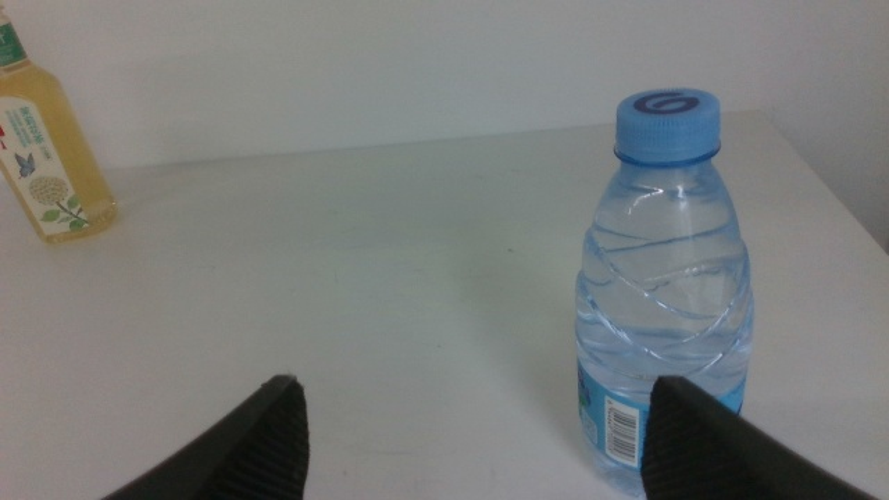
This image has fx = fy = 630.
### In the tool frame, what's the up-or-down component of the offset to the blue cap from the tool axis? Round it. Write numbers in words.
Up four centimetres

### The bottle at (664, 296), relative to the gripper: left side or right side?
Right

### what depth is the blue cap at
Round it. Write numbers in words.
Nineteen centimetres

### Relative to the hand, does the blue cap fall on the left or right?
Right

